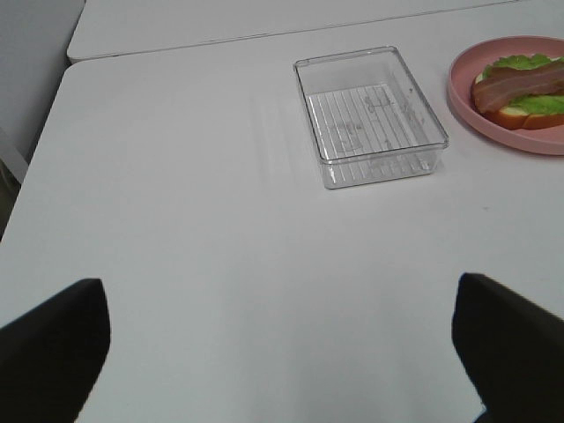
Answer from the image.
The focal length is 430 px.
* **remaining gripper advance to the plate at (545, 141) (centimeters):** 34.6
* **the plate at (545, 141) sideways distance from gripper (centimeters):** right: 28.4
